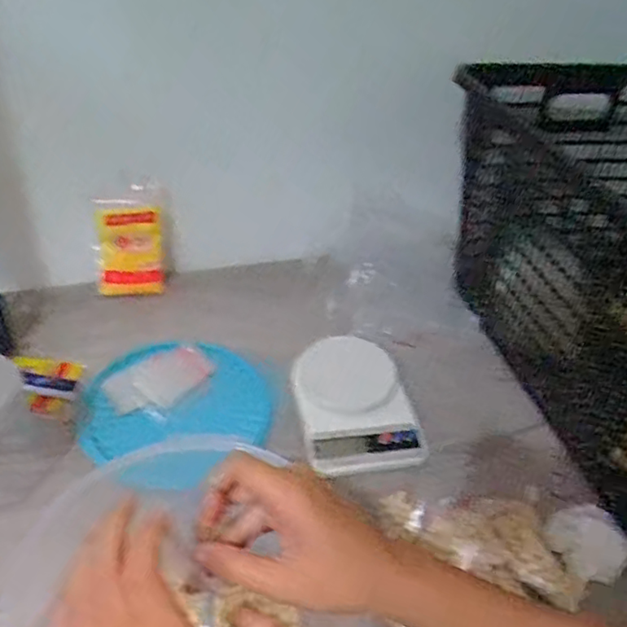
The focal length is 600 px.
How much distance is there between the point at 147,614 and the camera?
10.31 inches

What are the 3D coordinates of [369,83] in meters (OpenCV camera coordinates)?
(0.056, -0.231, 0.601)

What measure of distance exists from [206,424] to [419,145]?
0.414 meters

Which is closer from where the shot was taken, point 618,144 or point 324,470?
point 324,470

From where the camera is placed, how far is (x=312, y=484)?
0.321 meters

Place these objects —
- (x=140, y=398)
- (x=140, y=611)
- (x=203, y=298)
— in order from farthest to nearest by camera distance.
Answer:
(x=203, y=298) > (x=140, y=398) > (x=140, y=611)

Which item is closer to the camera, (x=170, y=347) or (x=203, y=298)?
(x=170, y=347)

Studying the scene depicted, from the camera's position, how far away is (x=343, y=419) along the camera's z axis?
26.37 inches

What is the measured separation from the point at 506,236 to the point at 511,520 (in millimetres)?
437

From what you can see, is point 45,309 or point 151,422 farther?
point 45,309

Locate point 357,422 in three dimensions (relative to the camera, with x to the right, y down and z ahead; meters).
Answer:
(0.050, 0.122, 0.672)

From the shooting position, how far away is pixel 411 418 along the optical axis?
68.7cm

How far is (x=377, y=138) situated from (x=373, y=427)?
34.5 cm

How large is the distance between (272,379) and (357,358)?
0.105 metres

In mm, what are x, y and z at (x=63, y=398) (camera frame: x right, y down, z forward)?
(-284, 97, 679)

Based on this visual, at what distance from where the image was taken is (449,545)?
0.552 m

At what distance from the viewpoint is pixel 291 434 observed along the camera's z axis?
0.649 m

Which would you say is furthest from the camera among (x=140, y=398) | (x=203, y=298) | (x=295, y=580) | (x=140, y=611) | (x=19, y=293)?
(x=203, y=298)

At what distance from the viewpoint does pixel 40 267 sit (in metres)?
0.801

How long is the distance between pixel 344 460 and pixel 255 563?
34.3 centimetres

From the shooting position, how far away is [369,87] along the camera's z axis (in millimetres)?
614

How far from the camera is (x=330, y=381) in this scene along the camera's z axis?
694mm

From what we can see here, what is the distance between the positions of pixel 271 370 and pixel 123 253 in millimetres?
275
